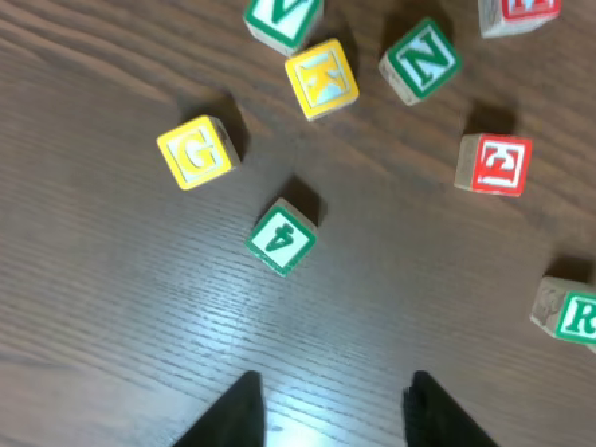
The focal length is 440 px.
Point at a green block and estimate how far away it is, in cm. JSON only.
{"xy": [281, 242], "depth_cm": 23.7}
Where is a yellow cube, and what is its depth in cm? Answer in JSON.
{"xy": [317, 67], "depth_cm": 21.9}
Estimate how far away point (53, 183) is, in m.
0.256
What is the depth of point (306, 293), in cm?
27.5
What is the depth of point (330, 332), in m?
0.281
